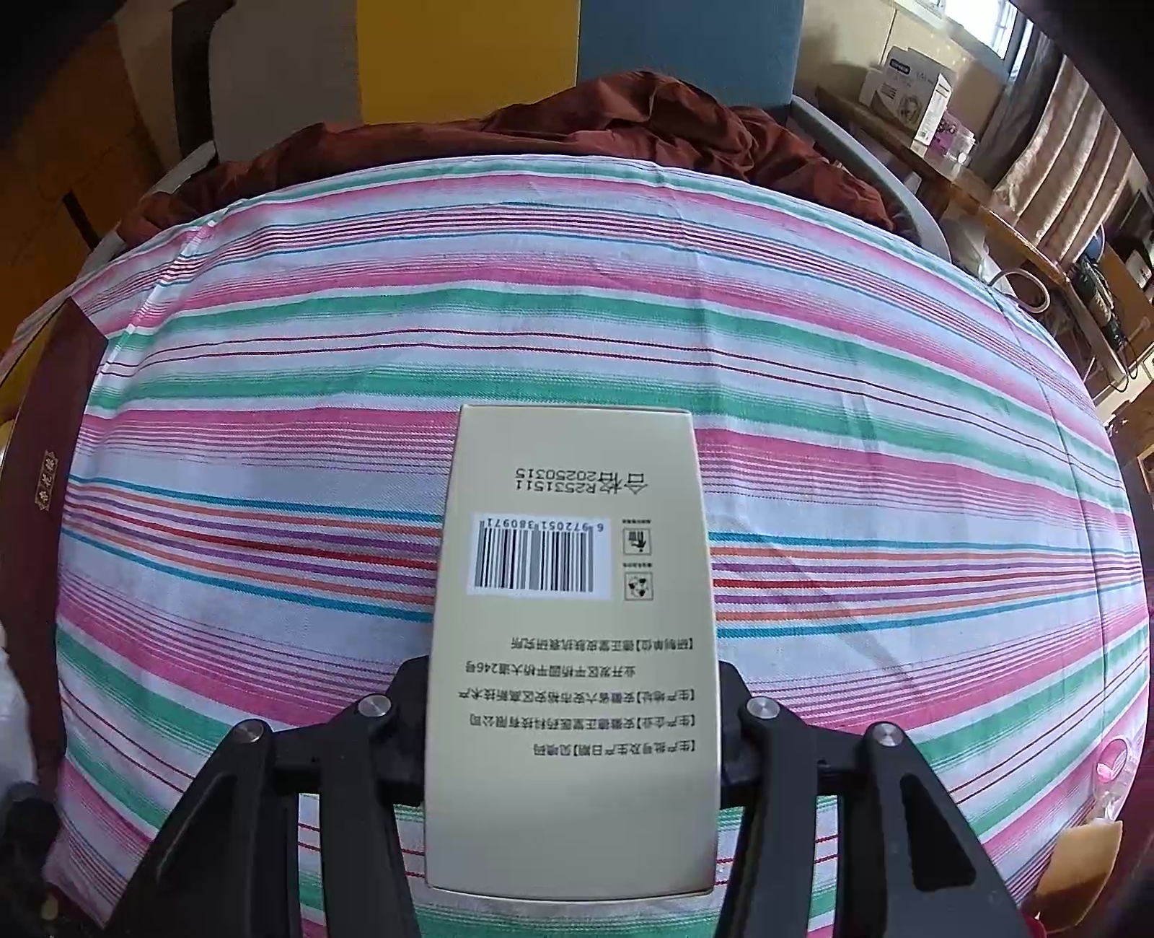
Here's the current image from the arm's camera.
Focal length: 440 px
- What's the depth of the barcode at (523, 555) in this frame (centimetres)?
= 8.0
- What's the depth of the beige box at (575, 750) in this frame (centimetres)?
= 6.5
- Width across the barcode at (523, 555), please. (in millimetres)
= 15
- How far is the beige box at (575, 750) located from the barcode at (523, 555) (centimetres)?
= 3.6
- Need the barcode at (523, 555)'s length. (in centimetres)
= 2.5
